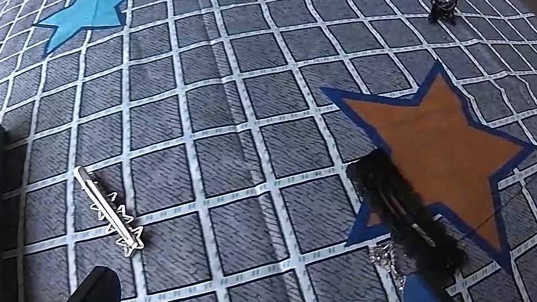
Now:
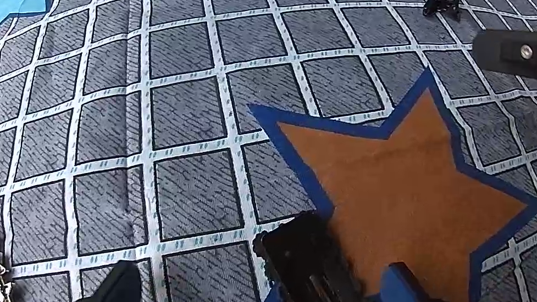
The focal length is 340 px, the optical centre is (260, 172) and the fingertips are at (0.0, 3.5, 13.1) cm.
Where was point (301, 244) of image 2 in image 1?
[378, 170]
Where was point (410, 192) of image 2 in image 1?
[440, 140]
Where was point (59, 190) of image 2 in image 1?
[181, 152]
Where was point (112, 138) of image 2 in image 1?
[220, 113]
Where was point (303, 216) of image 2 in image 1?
[374, 154]
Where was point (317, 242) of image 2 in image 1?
[387, 170]
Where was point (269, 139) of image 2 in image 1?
[339, 109]
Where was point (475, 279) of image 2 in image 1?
[495, 194]
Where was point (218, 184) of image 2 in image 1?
[311, 138]
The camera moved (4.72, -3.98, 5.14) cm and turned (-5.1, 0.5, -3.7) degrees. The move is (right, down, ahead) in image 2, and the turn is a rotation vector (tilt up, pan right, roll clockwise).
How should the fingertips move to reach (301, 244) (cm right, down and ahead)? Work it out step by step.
In image 1: (378, 170)
Lens distortion: small
Corrected for the turn = (378, 170) rotated by (5.1, -0.5, 3.7) degrees = (376, 147)
Parallax in y = 147 - 244 = -97 px
Pixels from centre = 147 - 172 = -25 px
Depth = (focal length * move down - pixels from centre * move ahead) / parallax = (340 * (-3.98) - (-25) * 5.14) / (-97) = (-1353.2 - (-128.5)) / (-97) = -1224.7 / (-97) = 12.6 cm
Right of the camera = (x - centre x) * depth / focal length = (301 - 260) * 12.6 / 340 = 1.5 cm
Down from the camera = (y - centre y) * depth / focal length = (244 - 172) * 12.6 / 340 = 2.7 cm
From the fingertips = (right, down, depth) - fingertips = (1.5, 2.7, 12.6) - (0.0, 3.5, 13.1) = (1.5, -0.8, -0.5) cm
Between the fingers? yes
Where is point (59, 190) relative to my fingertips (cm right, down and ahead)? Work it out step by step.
In image 1: (181, 152)
Lens distortion: too large to triangulate
Depth: about 13.8 cm
Right of the camera: about -9.4 cm
Down from the camera: about 0.8 cm
From the fingertips = (right, down, depth) - fingertips = (-9.4, 0.8, 13.8) - (0.0, 3.5, 13.1) = (-9.4, -2.7, 0.7) cm
Between the fingers? no
